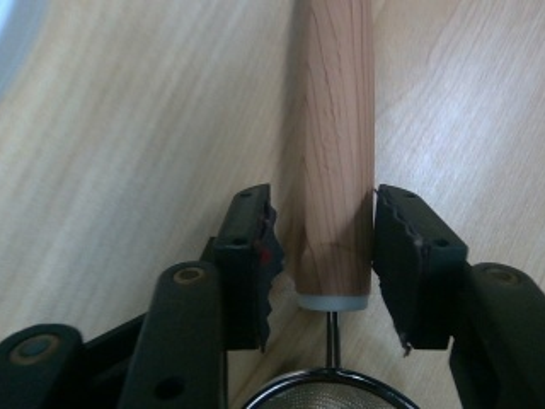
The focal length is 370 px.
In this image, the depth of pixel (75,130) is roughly 4.9 in.
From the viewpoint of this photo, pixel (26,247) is 4.9 in away.
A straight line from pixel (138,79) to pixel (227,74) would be 1.2 in long.
